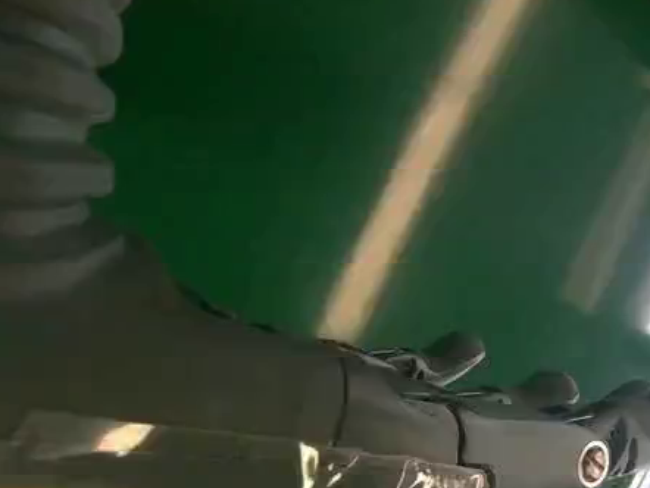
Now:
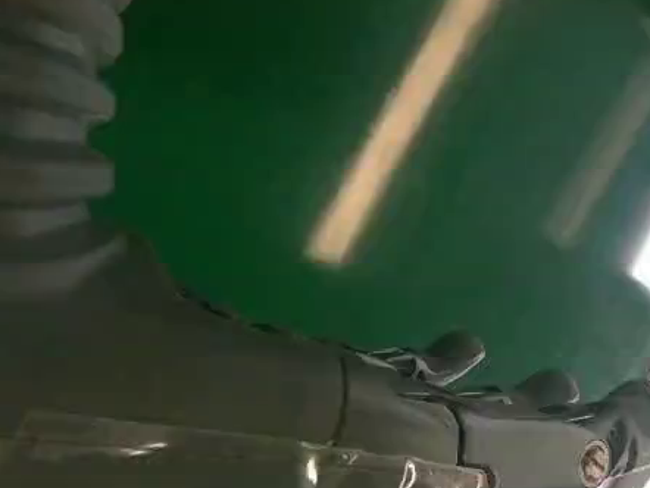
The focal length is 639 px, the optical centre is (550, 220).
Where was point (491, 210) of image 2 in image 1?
[437, 239]
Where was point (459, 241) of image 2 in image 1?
[401, 276]
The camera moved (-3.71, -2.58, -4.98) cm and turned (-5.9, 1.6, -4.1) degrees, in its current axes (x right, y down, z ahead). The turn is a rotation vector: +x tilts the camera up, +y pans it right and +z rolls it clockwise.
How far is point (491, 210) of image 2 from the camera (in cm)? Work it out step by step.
In image 1: (437, 239)
Lens distortion: small
Without the rotation = (437, 239) rotated by (5.9, -1.6, 4.1) degrees = (419, 164)
Shift in x = 419 - 491 = -72 px
Pixels from centre = 419 - 550 = -131 px
Depth = (focal length * move right - pixels from centre * move ahead) / shift = (639 * (-3.71) - (-131) * (-4.98)) / (-72) = (-2370.69 - 652.38) / (-72) = -3023.07 / (-72) = 42.0 cm
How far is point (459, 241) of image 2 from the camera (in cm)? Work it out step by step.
In image 1: (401, 276)
Lens distortion: small
Without the rotation = (401, 276) rotated by (5.9, -1.6, 4.1) degrees = (381, 199)
Shift in x = 381 - 459 = -78 px
Pixels from centre = 381 - 550 = -169 px
Depth = (focal length * move right - pixels from centre * move ahead) / shift = (639 * (-3.71) - (-169) * (-4.98)) / (-78) = (-2370.69 - 841.62) / (-78) = -3212.31 / (-78) = 41.2 cm
